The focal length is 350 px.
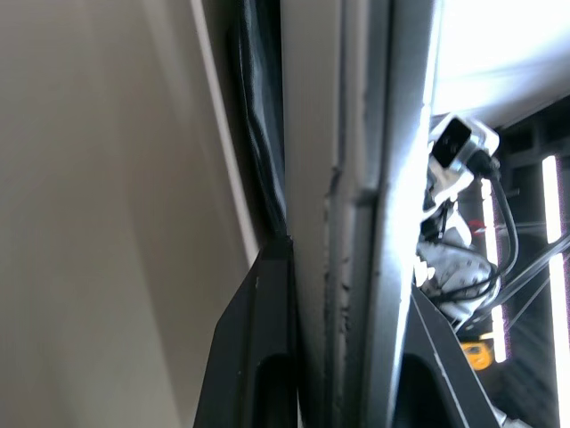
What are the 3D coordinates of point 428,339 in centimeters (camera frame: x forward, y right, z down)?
(6.5, 2.7, 2.4)

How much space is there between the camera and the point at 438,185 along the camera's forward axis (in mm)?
322

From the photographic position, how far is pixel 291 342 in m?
0.062

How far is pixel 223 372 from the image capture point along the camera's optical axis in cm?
6.0

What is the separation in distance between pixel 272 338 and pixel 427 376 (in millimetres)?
28

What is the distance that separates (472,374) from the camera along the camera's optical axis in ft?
0.203

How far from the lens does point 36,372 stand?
9.6cm

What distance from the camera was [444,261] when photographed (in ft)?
1.117

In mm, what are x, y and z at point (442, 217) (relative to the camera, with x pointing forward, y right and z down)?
(324, 146, 4)

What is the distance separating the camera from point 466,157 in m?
0.308

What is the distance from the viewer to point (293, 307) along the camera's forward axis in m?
0.067

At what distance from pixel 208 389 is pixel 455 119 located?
33.7cm

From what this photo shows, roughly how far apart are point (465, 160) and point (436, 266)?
106 millimetres

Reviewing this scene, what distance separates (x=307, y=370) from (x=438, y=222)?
0.298 metres

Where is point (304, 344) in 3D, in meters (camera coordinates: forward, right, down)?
(0.065, 0.004, 0.024)

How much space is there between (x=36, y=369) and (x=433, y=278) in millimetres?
340

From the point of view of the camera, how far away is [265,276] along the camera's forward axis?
72 millimetres
